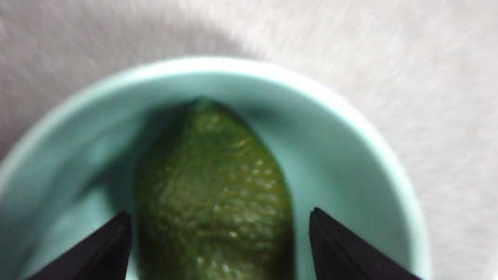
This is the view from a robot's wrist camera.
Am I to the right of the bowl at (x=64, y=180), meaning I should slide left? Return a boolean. true
